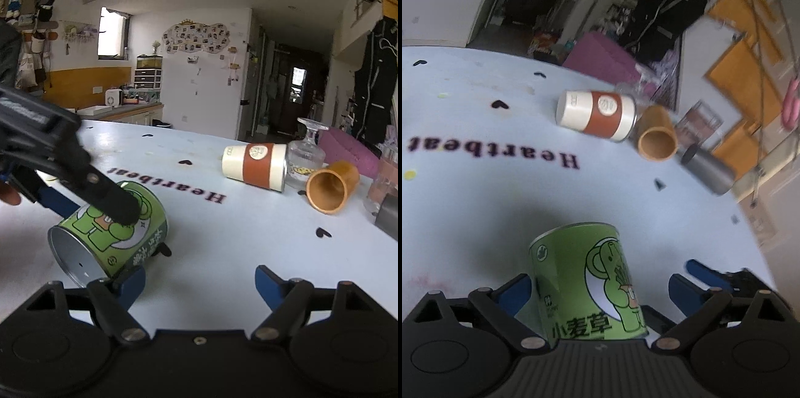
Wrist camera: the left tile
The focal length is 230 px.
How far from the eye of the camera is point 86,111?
195.2 cm

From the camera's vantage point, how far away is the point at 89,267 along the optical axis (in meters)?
0.134

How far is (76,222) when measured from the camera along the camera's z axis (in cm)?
13.4

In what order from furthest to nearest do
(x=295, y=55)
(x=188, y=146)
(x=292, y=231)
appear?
1. (x=295, y=55)
2. (x=188, y=146)
3. (x=292, y=231)

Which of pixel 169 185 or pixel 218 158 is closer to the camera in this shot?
pixel 169 185

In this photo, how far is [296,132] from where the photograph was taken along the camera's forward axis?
12.665ft

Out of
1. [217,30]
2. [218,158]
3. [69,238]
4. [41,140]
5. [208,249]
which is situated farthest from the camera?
[217,30]

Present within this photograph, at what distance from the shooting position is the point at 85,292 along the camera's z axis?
7.9cm

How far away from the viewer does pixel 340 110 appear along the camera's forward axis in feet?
6.248

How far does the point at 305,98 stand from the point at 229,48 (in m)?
2.170

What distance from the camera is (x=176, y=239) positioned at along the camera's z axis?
0.234 m

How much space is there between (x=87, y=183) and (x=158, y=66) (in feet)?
9.948

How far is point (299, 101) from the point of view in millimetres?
3724

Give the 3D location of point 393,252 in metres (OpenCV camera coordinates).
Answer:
(0.275, 0.071, 0.227)

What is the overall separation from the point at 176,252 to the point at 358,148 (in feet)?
2.848

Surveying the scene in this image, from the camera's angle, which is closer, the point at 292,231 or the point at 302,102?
the point at 292,231

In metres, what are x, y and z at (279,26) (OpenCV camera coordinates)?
(1.096, -2.434, 2.336)

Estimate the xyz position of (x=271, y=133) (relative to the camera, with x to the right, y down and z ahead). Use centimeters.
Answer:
(135.8, -126.6, 403.1)

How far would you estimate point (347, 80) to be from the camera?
177.6 centimetres

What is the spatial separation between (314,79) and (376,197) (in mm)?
4255

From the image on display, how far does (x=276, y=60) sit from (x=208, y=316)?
4548 millimetres

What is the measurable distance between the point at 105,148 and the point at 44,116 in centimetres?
43.9

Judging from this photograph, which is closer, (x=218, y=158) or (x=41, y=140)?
(x=41, y=140)
